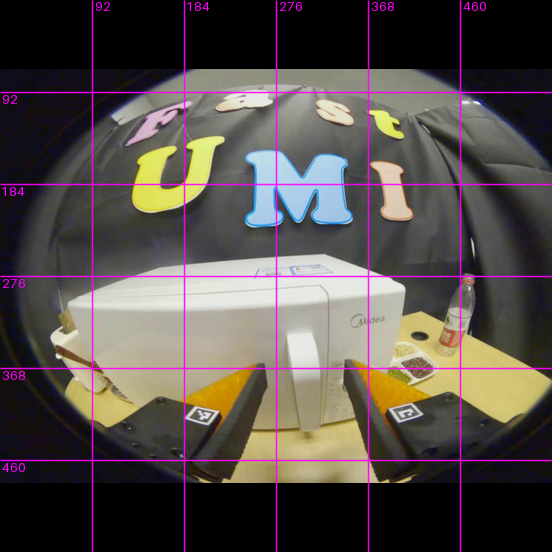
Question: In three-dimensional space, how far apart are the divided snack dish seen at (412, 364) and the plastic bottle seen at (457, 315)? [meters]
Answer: 0.166

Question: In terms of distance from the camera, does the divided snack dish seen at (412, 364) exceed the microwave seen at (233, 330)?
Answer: Yes.

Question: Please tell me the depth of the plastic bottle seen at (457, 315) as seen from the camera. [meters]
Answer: 0.266

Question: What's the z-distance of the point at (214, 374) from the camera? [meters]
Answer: 0.161

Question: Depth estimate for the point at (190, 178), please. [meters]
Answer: 0.514

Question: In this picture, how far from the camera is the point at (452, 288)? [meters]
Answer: 0.639

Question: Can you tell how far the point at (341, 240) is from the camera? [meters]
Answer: 0.623

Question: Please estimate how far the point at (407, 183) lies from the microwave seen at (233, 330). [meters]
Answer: 0.881

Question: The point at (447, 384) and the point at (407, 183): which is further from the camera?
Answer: point at (407, 183)

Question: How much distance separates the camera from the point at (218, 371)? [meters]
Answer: 0.160

